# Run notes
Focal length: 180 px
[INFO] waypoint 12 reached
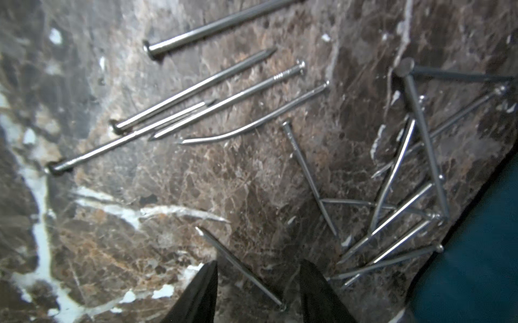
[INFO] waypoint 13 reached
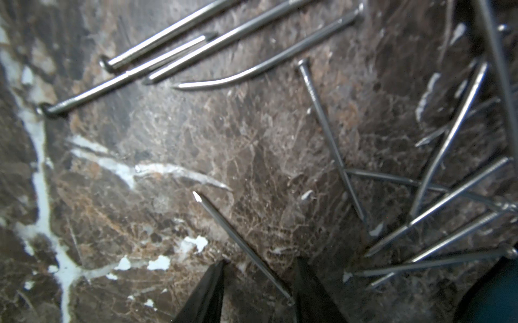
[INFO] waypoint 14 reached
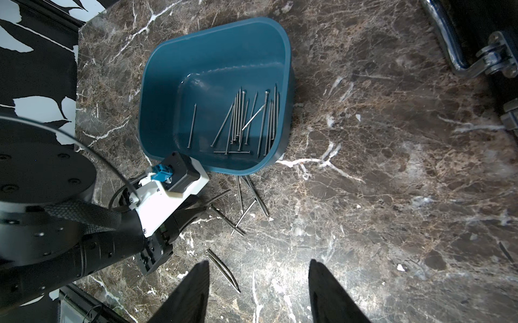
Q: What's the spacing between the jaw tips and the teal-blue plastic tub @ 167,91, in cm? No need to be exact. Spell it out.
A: Thirty-three centimetres.
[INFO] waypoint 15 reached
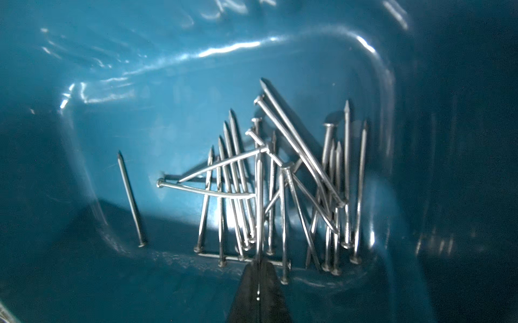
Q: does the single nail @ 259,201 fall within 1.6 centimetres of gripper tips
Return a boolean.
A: False
